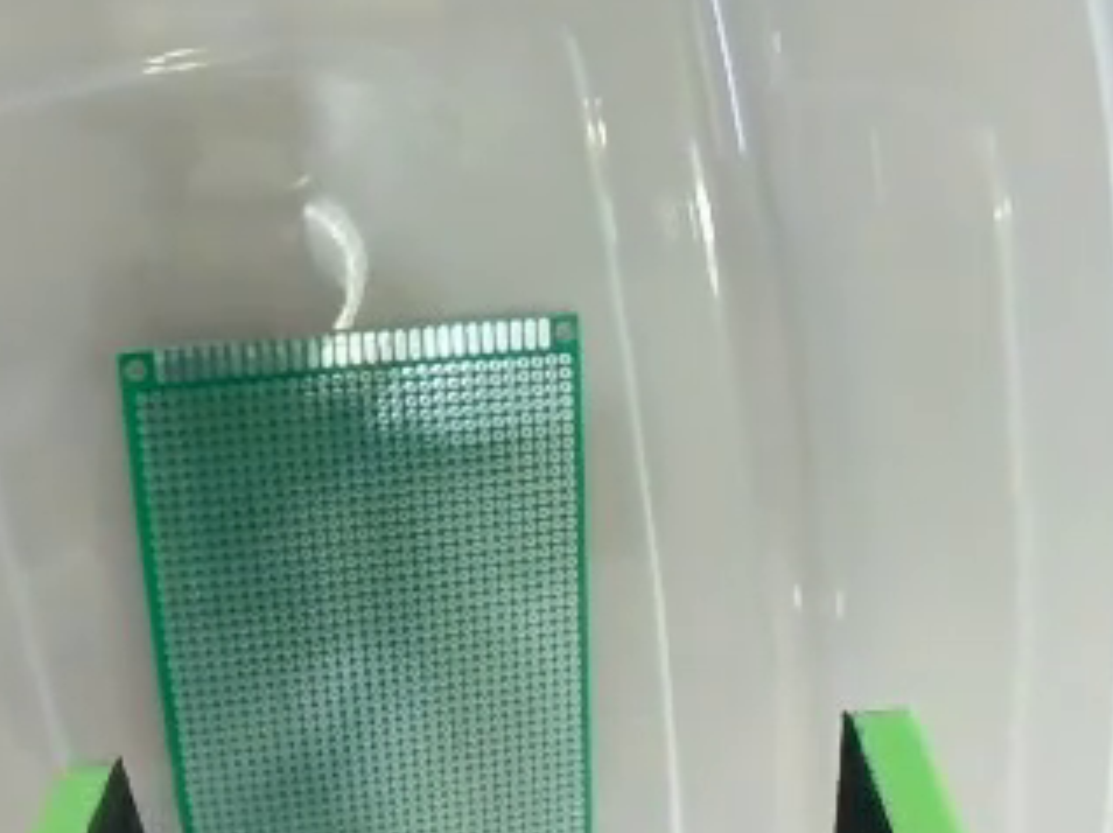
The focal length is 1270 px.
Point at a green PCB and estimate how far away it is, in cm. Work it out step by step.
Position in the image: (355, 495)
Endpoints: (156, 652), (585, 613)
Size in pixels = √((585 - 156)² + (652 - 613)²) = 431 px
True size ≈ 8.0 cm
Depth = focal length × true size / size in pixels = 1270 × 8.0 / 431 = 23.6 cm
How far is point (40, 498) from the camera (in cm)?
21.5
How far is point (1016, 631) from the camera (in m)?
0.188
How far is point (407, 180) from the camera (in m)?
0.216
